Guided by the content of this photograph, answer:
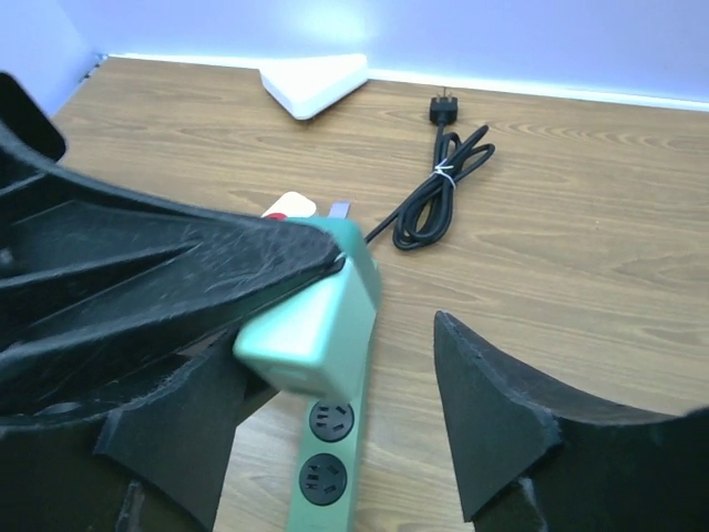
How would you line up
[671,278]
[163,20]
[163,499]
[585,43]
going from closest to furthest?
1. [163,499]
2. [671,278]
3. [585,43]
4. [163,20]

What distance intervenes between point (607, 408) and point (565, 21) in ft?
1.823

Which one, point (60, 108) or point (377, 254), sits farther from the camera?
point (60, 108)

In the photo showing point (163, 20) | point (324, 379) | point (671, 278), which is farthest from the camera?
point (163, 20)

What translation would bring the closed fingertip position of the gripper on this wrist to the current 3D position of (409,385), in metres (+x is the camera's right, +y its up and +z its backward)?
(0.051, -0.082, -0.235)

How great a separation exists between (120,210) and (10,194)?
0.093 feet

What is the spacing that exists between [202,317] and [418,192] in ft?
1.266

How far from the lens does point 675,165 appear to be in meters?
0.468

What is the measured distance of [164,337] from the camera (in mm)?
100

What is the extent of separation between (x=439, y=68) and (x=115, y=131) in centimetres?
46.8

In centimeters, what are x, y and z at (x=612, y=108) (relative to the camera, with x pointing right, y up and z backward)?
(30.9, 19.5, -52.4)

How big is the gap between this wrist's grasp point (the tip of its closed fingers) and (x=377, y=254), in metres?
0.312

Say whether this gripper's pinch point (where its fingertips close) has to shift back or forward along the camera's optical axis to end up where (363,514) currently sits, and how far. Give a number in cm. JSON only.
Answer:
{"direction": "forward", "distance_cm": 18.7}

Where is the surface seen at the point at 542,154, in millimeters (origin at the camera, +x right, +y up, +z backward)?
(213, 132, -500)

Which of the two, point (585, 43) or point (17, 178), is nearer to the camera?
point (17, 178)

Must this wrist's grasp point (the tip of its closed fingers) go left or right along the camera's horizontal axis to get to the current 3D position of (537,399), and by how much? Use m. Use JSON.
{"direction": "right", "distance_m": 0.038}

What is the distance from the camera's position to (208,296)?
0.103 m

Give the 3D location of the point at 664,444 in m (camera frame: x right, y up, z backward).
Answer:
(0.030, -0.017, -0.042)

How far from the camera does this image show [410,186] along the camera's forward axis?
50.2 cm

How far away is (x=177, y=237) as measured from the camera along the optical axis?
114 mm

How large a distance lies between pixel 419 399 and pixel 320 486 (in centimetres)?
10.8

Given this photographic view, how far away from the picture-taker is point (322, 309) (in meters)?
0.109

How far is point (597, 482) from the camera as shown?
0.177 feet

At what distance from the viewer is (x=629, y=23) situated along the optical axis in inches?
18.68

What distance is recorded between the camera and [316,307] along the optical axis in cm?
10.9

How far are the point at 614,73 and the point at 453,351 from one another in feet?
1.845

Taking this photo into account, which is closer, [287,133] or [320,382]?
[320,382]
